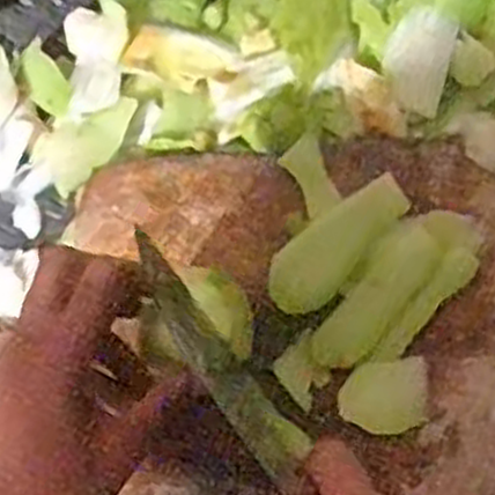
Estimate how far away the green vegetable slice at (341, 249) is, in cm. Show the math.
Opposite edges: (274, 303), (399, 185)
Real size ≈ 9.5 cm
Size in the image = √((399 - 274)² + (303 - 185)²) = 172 px
Focal length ≈ 910 px
Depth = focal length · real size / size in the image = 910 · 9.5 / 172 = 50.3 cm
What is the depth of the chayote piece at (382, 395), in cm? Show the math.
Opposite edges: (337, 395), (427, 395)
Real size ≈ 5.1 cm
Size in the image = 427 - 337 = 90 px
Depth = focal length · real size / size in the image = 910 · 5.1 / 90 = 51.6 cm
